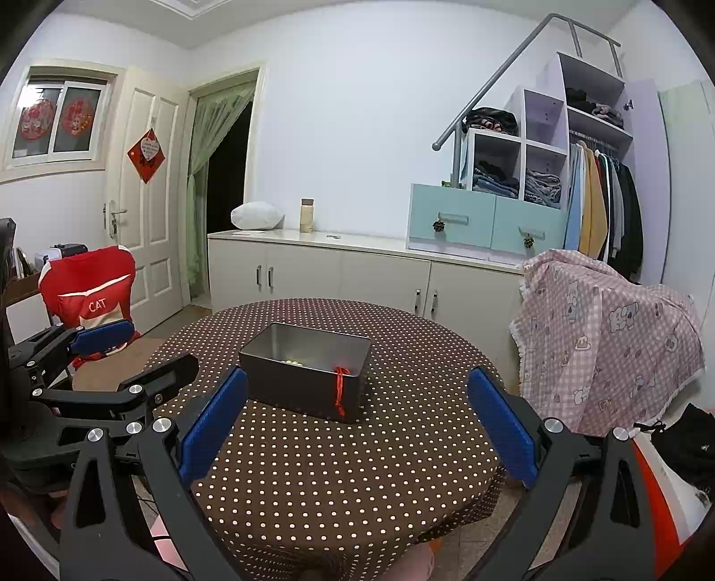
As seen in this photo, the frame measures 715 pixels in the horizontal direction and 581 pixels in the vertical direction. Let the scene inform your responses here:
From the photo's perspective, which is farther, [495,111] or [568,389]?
[495,111]

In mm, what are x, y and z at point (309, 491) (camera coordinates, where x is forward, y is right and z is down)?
(192, -41, 174)

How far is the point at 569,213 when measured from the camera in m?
0.915

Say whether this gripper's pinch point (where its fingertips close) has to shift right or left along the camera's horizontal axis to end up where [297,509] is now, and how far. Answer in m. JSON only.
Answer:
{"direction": "left", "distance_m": 0.050}

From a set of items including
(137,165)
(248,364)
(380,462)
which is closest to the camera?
(380,462)

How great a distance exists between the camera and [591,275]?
703 millimetres

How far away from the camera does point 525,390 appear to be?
2.938 feet

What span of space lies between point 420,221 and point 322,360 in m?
0.910

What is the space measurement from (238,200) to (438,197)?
1823 mm

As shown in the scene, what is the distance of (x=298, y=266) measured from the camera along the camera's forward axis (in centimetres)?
121.7

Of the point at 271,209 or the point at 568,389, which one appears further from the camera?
the point at 271,209

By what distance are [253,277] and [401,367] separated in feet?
3.530

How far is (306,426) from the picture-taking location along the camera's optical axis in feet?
0.895

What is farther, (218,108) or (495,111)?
(218,108)

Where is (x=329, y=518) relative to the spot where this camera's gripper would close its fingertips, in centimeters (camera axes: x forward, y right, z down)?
(3.7, -2.4, 14.7)

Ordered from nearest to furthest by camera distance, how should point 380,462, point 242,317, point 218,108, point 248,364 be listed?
point 380,462, point 248,364, point 242,317, point 218,108

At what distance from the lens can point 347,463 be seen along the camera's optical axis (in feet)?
0.755

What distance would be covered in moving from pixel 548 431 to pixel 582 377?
0.756 m

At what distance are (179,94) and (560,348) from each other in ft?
9.512

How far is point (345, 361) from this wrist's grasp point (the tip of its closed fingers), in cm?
24.1

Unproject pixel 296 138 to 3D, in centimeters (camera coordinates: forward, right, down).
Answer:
(152.1, -38.4, -96.5)

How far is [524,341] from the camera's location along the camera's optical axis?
0.977 m

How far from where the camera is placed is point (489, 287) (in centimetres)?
102.9

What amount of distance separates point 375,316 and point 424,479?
1.306ft

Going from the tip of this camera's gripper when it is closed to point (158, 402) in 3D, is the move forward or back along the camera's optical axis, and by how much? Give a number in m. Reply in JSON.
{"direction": "back", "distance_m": 0.029}

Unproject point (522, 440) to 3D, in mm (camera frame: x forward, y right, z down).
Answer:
(64, 51, 46)

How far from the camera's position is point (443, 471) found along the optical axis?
0.714 ft
